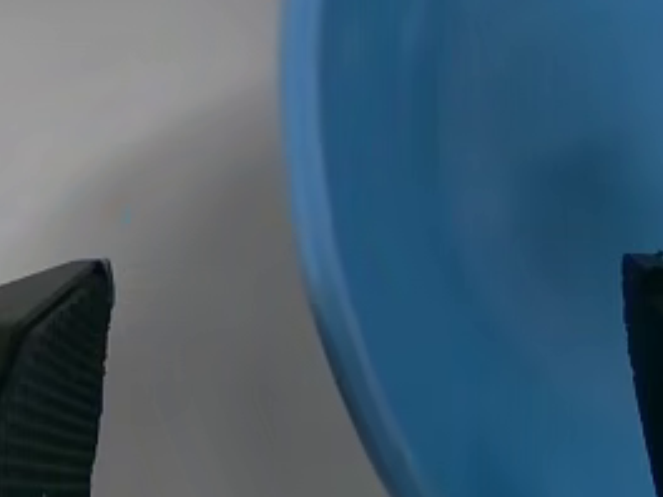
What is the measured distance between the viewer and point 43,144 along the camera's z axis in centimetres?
13.3

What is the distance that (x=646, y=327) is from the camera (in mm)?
96

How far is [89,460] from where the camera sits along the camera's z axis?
94mm

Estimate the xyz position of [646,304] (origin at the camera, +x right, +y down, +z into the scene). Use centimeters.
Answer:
(3.0, 0.5, 9.6)

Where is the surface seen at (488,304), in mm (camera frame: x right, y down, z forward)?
(18, 6, 117)

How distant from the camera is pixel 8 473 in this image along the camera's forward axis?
0.072 m

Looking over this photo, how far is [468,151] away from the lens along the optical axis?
12.1 centimetres

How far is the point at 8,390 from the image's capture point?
7.3 cm

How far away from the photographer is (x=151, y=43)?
5.34 inches

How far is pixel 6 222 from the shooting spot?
0.132m

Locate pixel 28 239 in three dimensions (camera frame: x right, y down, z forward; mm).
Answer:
(-41, -1, 132)

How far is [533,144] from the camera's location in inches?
4.90
